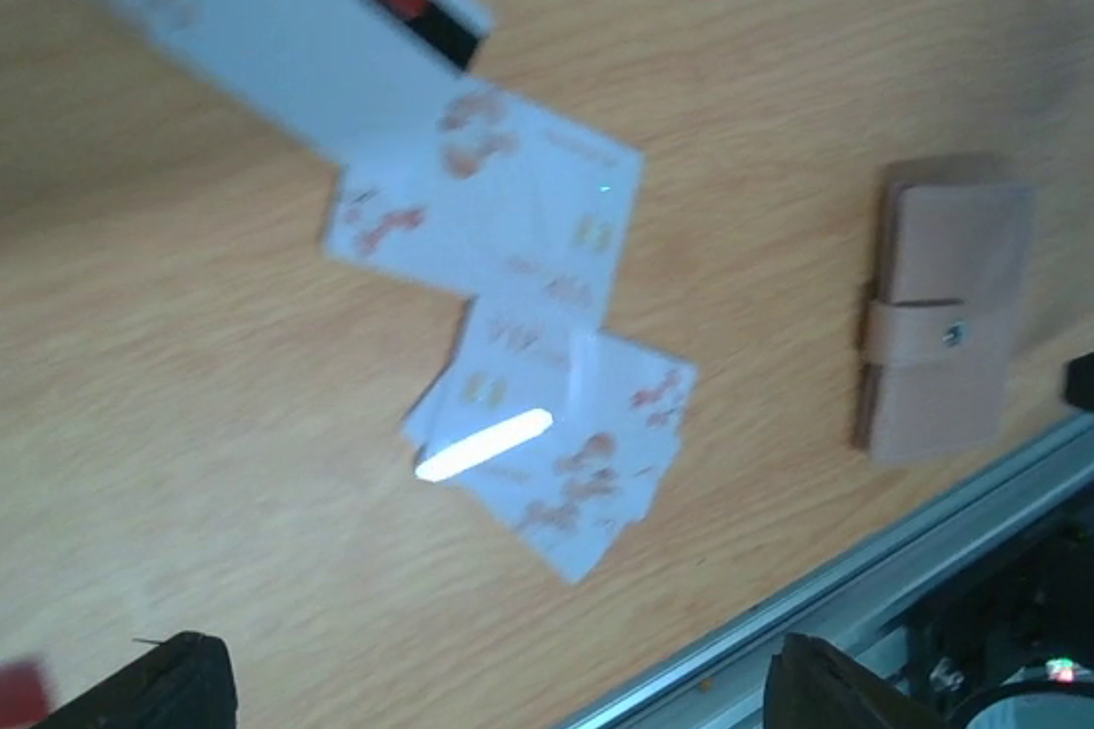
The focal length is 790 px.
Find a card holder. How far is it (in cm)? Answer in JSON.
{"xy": [953, 242], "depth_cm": 29.4}
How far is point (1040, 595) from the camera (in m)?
0.370
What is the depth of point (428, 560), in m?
0.227
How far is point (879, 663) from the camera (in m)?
0.345
